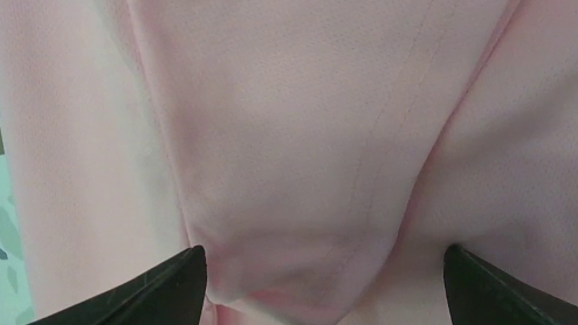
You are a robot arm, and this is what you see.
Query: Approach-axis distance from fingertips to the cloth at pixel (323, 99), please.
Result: 25 mm
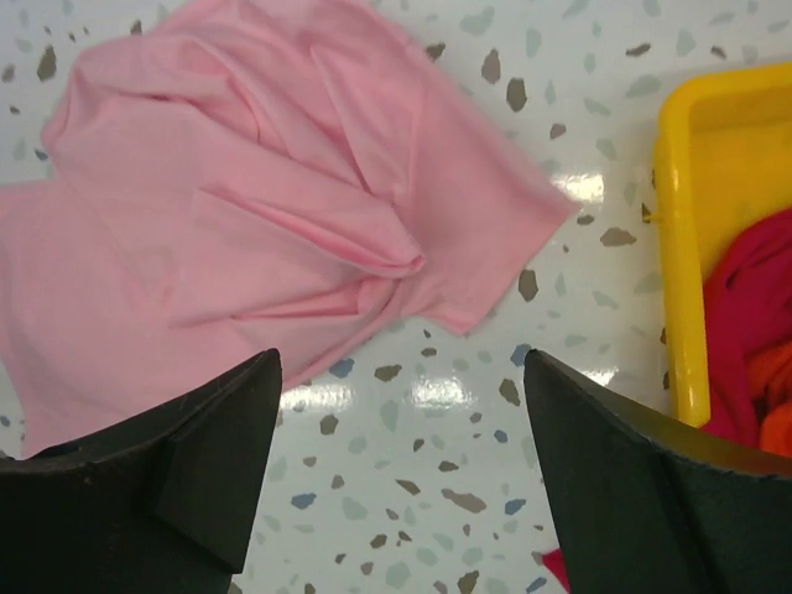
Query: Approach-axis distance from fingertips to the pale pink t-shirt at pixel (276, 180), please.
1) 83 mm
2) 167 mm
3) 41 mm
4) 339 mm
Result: 2
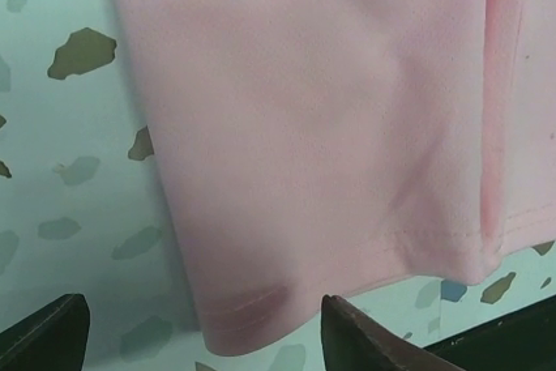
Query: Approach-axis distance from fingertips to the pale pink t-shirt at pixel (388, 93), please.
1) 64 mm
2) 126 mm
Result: 1
